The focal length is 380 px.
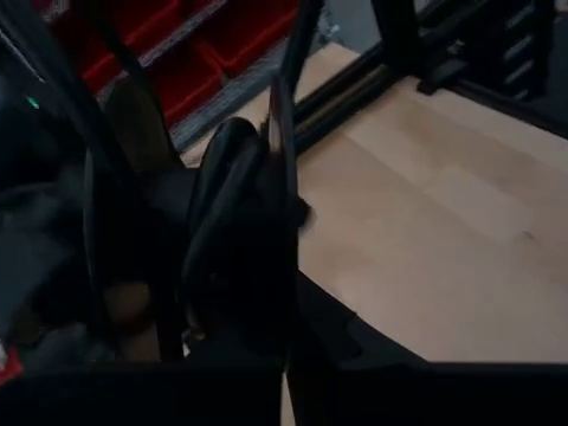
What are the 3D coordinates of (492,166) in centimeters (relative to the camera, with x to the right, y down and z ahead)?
(19.7, -4.4, 38.1)

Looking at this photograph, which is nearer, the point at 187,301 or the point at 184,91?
the point at 187,301

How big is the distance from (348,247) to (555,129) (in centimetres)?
21.8

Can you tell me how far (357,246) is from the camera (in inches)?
15.33

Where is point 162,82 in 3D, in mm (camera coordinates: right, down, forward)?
(-577, -621, 1771)

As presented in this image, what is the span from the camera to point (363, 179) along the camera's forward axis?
1.438 feet

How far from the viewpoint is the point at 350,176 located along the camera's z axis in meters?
0.449

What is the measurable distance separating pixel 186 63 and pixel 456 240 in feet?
5.617

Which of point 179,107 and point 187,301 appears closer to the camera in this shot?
point 187,301

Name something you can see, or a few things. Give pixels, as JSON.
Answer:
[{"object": "cord", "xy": [217, 218]}]

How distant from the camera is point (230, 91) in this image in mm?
1842

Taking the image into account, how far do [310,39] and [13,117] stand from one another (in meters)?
0.335

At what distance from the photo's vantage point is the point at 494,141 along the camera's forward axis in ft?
1.302

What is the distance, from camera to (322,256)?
0.400m

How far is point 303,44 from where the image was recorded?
42.8 centimetres

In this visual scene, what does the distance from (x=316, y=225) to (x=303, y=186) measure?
0.213 ft

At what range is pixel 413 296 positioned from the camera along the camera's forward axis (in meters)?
0.337

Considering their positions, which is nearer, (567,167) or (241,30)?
(567,167)
